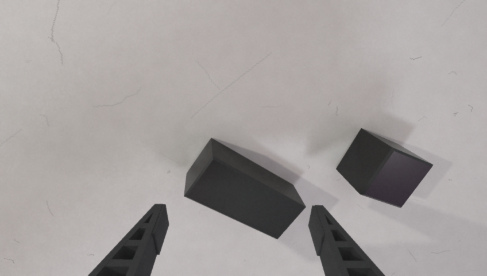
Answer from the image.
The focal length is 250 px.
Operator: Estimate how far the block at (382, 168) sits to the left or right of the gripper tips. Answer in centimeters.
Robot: right: 9.0
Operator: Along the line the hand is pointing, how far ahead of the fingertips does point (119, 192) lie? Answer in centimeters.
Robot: 3.3
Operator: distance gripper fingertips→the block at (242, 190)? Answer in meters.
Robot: 0.017
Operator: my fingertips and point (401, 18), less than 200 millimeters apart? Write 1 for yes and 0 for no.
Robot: 1
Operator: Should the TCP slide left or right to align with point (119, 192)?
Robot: left
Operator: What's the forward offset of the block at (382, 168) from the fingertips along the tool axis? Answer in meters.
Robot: 0.024
